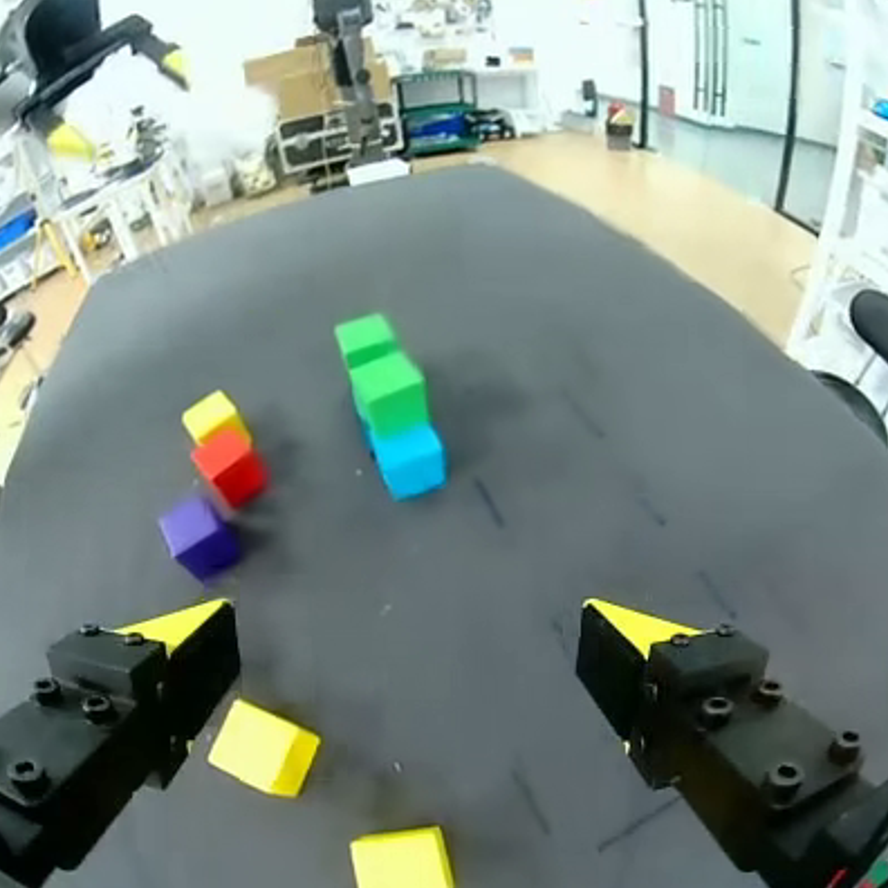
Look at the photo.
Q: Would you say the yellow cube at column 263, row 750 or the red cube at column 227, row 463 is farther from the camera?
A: It would be the red cube.
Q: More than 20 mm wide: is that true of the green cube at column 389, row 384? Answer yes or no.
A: yes
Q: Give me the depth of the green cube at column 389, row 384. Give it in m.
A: It's 0.232 m away.
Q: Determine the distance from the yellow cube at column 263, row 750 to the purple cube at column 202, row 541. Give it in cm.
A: ~11.0 cm
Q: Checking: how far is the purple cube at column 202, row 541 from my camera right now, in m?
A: 0.216 m or so.
